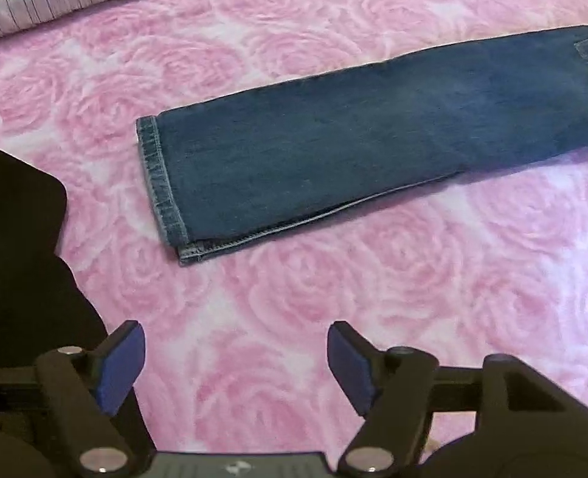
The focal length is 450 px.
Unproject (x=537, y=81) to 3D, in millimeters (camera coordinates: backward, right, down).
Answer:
(-482, 309, -193)

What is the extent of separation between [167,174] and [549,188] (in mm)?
389

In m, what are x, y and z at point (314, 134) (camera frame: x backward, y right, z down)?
(-0.430, 0.020, -0.100)

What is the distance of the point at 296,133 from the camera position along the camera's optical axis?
42.9 cm

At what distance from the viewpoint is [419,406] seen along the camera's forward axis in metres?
0.08

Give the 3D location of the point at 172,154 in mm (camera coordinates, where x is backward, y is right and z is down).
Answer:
(-406, -112, -79)

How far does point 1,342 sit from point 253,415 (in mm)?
209

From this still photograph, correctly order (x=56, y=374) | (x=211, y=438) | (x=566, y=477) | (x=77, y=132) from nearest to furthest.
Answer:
1. (x=566, y=477)
2. (x=56, y=374)
3. (x=211, y=438)
4. (x=77, y=132)

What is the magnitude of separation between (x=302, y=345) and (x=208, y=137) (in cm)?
21.5

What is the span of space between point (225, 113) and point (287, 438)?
1.001 feet

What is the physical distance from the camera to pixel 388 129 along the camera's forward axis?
435 millimetres

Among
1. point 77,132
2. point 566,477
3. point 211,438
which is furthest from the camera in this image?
point 77,132

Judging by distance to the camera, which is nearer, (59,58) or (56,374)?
(56,374)

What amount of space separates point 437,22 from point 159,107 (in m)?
0.39

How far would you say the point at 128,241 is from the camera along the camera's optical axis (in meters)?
0.37

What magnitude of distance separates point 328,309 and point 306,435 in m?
0.10

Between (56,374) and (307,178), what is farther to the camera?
(307,178)

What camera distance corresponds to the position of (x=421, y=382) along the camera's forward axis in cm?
8.8

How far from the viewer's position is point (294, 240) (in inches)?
14.97

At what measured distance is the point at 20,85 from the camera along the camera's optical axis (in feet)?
1.46

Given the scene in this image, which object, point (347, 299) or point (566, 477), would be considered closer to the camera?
point (566, 477)

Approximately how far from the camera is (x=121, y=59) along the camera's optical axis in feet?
1.54

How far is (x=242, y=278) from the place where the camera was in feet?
1.19
